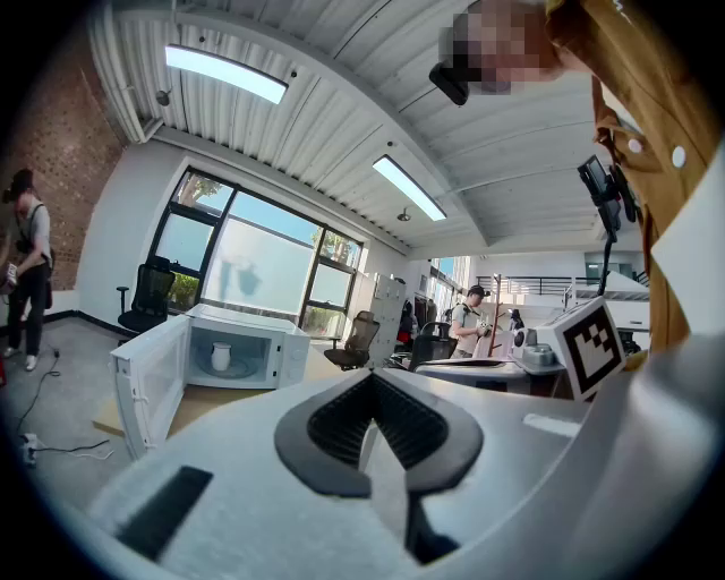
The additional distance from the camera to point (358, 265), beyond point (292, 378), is ten feet.
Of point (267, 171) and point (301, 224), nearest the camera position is point (267, 171).
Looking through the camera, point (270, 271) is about nine feet away.
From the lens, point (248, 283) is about eight feet away.
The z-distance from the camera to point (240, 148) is six feet.
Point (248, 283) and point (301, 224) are five feet apart.
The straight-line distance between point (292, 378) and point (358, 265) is ten feet.
